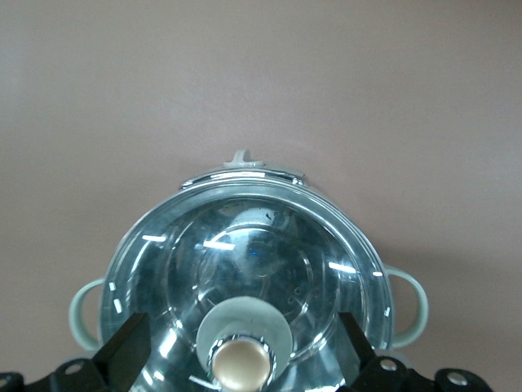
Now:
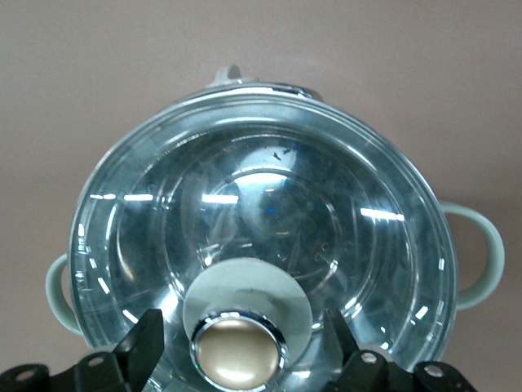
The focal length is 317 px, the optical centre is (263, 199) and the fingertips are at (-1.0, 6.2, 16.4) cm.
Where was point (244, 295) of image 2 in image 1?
[247, 323]
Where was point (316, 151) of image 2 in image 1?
[300, 217]
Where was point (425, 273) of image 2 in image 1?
[373, 318]
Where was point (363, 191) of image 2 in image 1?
[332, 250]
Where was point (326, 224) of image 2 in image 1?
[300, 273]
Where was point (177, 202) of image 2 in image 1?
[182, 245]
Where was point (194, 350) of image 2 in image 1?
[210, 363]
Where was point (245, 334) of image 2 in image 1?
[248, 353]
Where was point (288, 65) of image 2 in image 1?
[282, 144]
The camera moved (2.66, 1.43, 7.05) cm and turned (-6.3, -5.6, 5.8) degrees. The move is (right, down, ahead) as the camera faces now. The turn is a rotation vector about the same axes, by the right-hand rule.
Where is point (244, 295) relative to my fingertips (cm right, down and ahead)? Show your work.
Match in image 1: (247, 323)
Lens distortion: small
Corrected for the turn = (247, 323) rotated by (6.3, 5.6, -5.8) degrees = (288, 284)
Shift in x = 288 − 244 = 44 px
Pixels from centre = 288 − 263 = 25 px
Depth = (focal length × move right − pixels from centre × move ahead) / shift = (317 × 2.66 − 25 × 7.05) / 44 = (843.22 − 176.25) / 44 = 666.97 / 44 = 15.2 cm
Right of the camera = (x − centre x) × depth / focal length = (244 − 263) × 15.2 / 317 = -0.9 cm
Down from the camera = (y − centre y) × depth / focal length = (295 − 199) × 15.2 / 317 = 4.6 cm
Offset = (right, down, depth) − fingertips = (-0.9, 4.6, 15.2) − (-1.0, 6.2, 16.4) = (0.1, -1.6, -1.2) cm
Would the fingertips close on that exact spot? maybe
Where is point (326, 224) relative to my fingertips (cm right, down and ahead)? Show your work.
Match in image 1: (300, 273)
Lens distortion: small, but the parallax is too slight for a reliable depth
Estimated depth ≈ 25.8 cm
Right of the camera = (x − centre x) × depth / focal length = (326 − 263) × 25.8 / 317 = 5.1 cm
Down from the camera = (y − centre y) × depth / focal length = (224 − 199) × 25.8 / 317 = 2.0 cm
Offset = (right, down, depth) − fingertips = (5.1, 2.0, 25.8) − (-1.0, 6.2, 16.4) = (6.1, -4.2, 9.4) cm
Would the fingertips close on that exact spot? no
